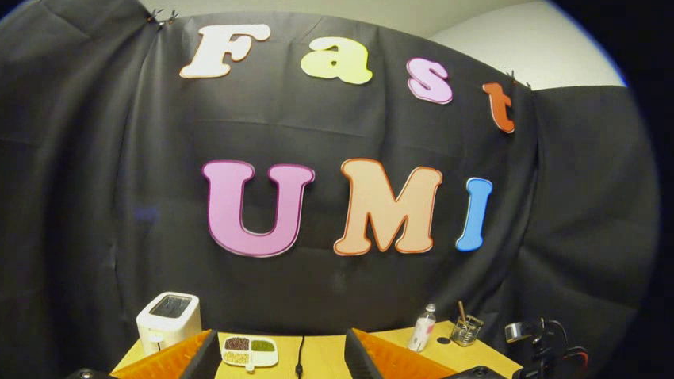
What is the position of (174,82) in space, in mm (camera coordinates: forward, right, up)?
(612, -477, 405)

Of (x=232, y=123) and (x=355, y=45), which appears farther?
(x=355, y=45)

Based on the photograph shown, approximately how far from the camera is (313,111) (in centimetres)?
70.0

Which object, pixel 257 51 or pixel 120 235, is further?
pixel 257 51

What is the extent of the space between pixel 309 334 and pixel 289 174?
573 millimetres

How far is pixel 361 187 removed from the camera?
2.309ft

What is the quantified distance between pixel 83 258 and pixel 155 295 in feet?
0.88

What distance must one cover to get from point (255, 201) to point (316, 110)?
0.34 m

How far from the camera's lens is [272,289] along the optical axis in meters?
0.66

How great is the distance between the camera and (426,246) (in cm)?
77.6

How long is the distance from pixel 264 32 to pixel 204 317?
108.3 centimetres

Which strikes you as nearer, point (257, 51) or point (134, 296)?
point (134, 296)

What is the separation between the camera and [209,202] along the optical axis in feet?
2.03

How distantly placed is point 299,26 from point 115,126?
0.71 m

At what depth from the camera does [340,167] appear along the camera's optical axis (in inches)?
27.85

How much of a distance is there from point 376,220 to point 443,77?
66.8 centimetres

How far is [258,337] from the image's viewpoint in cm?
60.8

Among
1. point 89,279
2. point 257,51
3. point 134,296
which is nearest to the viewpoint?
point 89,279

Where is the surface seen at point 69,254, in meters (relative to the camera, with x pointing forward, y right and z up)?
(0.353, -0.680, -0.167)

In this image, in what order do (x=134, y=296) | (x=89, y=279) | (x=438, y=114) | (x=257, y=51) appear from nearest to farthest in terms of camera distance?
(x=89, y=279), (x=134, y=296), (x=257, y=51), (x=438, y=114)

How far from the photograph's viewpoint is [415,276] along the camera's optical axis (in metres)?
0.78

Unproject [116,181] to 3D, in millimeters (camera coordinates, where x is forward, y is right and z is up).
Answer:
(538, -635, 52)

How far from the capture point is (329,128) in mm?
707
